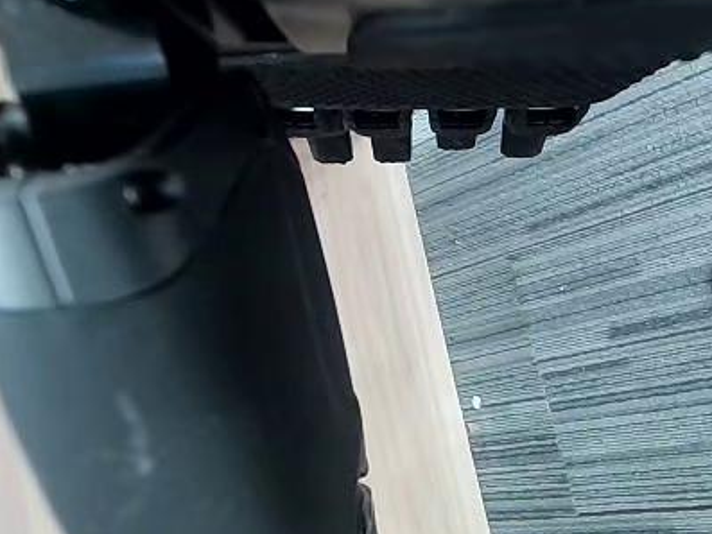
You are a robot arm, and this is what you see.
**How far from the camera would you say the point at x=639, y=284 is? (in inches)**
I'd say 21.6 inches.

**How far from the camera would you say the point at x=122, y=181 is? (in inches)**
I'd say 2.4 inches.

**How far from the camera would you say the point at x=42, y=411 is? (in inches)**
I'd say 2.8 inches.

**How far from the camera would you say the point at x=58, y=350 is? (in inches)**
I'd say 2.6 inches.

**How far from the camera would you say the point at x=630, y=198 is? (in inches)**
I'd say 22.0 inches.

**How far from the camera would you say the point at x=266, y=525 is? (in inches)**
I'd say 3.2 inches.

